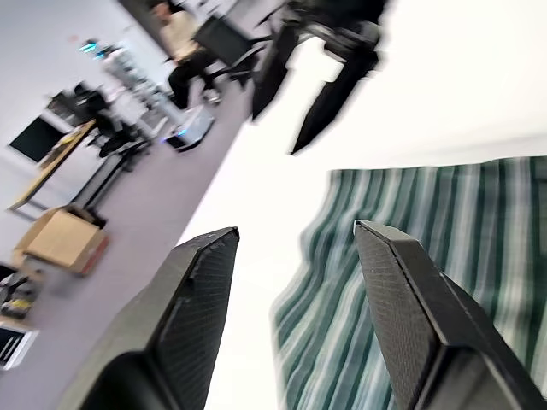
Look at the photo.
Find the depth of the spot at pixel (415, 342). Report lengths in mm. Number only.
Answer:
59
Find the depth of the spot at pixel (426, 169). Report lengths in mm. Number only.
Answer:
282
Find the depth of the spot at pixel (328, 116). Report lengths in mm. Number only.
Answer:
185
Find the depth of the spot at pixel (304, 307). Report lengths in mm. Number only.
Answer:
275
